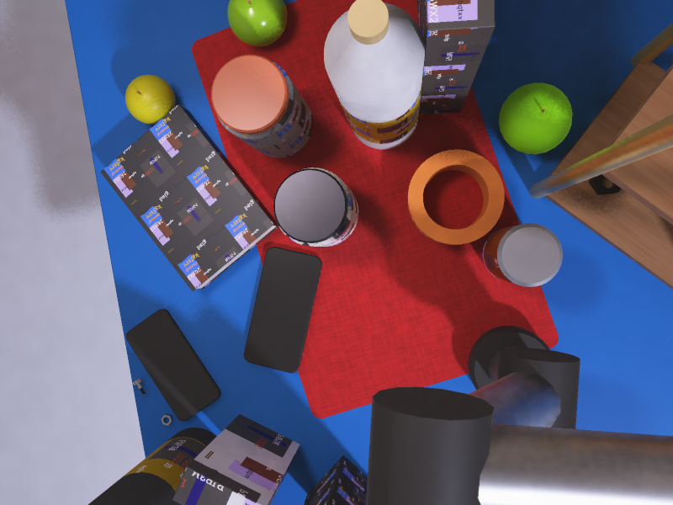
[request] How far does the box located at (x=238, y=467) lie from the point of view of this shot? [centimeters]
[reply] 61.7
[request] How far is the jar located at (x=315, y=208) from the surface at (x=597, y=189)? [centimeters]
[reply] 33.4
[request] The surface at (x=500, y=449) is how far from the camera? [centimeters]
[reply] 34.5
[request] What's the depth to the jar located at (x=315, y=208)? [centimeters]
[reply] 62.2
[request] Please compare the book located at (x=189, y=199) and the surface at (x=422, y=50) and say which is nearer to the camera.
[reply] surface at (x=422, y=50)
[request] In terms of distance to the camera, which is greater: the surface at (x=210, y=199) or the surface at (x=519, y=454)?
[reply] surface at (x=210, y=199)
